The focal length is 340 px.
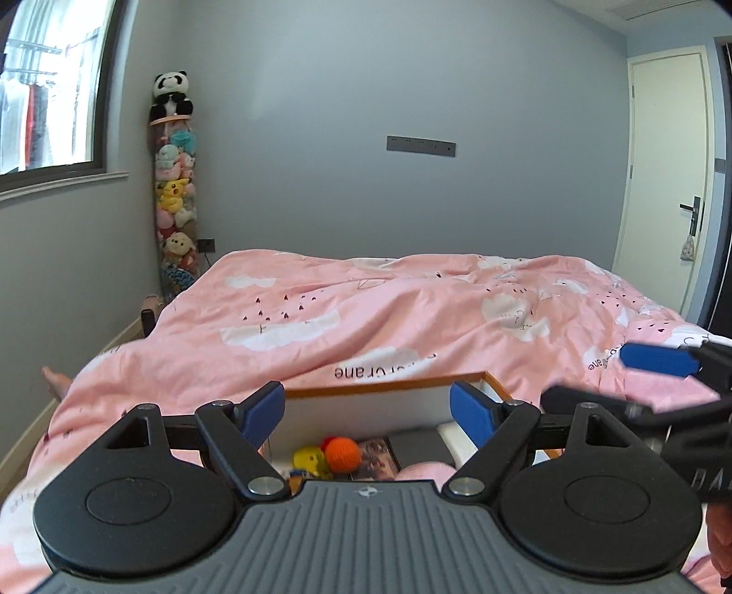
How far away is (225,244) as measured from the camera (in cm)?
206.8

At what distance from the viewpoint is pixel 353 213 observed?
6.693 ft

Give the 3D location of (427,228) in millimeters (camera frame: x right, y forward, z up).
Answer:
(383, 2092, 484)

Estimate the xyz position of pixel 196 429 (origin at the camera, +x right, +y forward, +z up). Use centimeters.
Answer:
(-4.9, 8.5, -3.6)

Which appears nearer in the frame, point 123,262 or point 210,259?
point 123,262

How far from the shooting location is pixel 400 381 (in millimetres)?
412

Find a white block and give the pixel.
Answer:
[453,434]

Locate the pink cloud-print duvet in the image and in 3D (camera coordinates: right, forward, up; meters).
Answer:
[412,320], at (0.086, 0.638, -0.028)

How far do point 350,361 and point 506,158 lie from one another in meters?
1.953

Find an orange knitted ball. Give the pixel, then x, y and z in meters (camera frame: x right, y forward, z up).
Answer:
(342,455), at (-0.028, 0.368, -0.173)

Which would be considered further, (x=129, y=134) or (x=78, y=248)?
(x=129, y=134)

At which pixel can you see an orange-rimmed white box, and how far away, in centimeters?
[366, 402], 41.2 centimeters

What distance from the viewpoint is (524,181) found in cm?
198.9

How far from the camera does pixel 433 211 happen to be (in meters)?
2.053

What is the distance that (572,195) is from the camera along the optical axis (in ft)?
6.637

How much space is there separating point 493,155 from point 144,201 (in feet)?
7.106

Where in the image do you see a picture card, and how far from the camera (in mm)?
(373, 450), 413 mm

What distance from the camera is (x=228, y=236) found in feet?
6.733

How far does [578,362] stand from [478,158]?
66.01 inches

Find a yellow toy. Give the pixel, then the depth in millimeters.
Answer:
(308, 457), 389 millimeters

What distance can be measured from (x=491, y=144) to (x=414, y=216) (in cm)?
70.1

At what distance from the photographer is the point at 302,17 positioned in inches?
60.29
